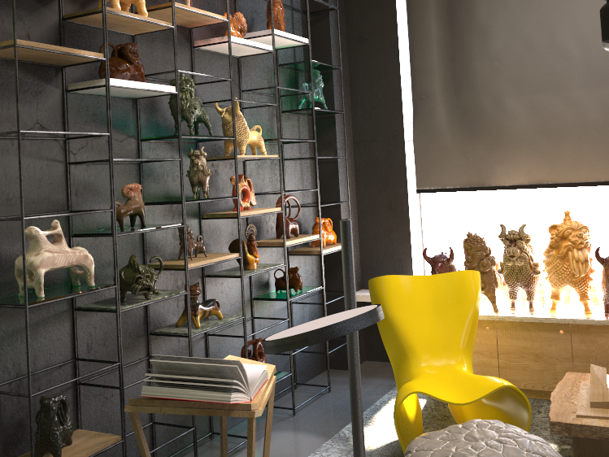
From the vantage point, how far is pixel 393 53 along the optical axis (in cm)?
546

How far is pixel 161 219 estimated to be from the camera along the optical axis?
3918 mm

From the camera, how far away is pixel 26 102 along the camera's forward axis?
3117 millimetres

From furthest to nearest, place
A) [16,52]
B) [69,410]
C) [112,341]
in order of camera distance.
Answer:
[112,341]
[69,410]
[16,52]

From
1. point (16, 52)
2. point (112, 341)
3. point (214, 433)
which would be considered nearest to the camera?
point (16, 52)

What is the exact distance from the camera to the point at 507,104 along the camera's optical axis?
16.7 feet

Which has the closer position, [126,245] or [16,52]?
[16,52]

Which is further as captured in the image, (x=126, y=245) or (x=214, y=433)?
(x=214, y=433)

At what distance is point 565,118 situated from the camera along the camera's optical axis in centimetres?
491

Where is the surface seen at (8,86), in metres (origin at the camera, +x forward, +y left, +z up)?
(3.03, 1.26, 0.60)

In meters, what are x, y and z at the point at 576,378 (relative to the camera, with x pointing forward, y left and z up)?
(3.99, -1.48, -0.81)

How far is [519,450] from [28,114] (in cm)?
247

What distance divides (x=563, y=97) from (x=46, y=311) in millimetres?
3609

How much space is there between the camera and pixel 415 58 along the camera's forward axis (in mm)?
5385

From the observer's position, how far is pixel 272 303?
4935 millimetres

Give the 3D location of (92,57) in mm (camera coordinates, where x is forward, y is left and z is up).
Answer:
(3086, 927, 744)

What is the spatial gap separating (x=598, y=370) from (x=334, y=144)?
2532 millimetres

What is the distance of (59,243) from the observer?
3.07m

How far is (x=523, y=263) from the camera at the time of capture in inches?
178

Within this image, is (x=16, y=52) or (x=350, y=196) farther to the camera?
(x=350, y=196)

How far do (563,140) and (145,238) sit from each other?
2943 millimetres

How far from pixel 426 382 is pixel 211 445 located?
130cm

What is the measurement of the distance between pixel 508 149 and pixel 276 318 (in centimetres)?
204
